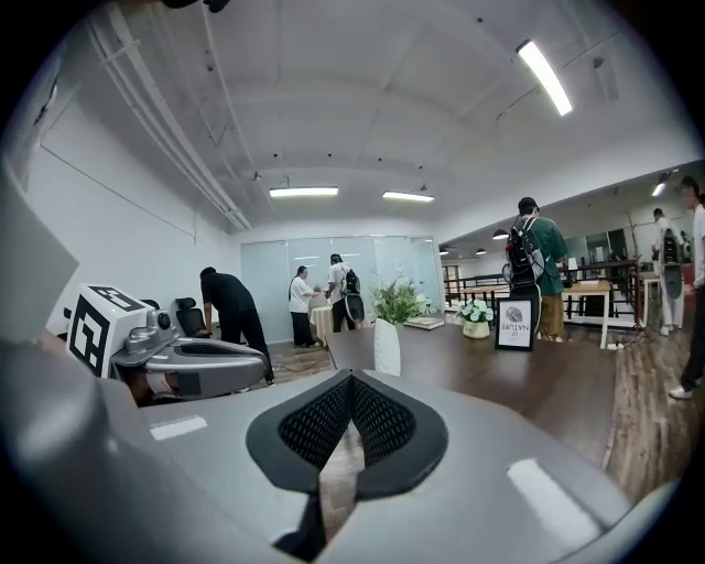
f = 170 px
1. Depth check: which is nearer the camera, the vase @ column 386, row 347 or the point at column 365, row 261?
the vase @ column 386, row 347
2. What's the camera's distance to the point at column 423, row 226?
463 centimeters
3. What distance is the point at column 398, row 193 from the camera at?
299 centimeters
4. Check whether the distance from the camera to the point at column 297, row 198 exceeds 650 centimeters. Write 1 for yes and 0 for no.
0
5. Give the range difference of the point at column 427, row 156 relative to the point at column 411, row 137.
50 centimeters
6. Tell me how far into the scene the point at column 380, row 332 sits, measured from the camera.
42 centimeters
7. Can you estimate how far the point at column 297, row 198 is from the vase @ column 386, row 347?
411 centimeters
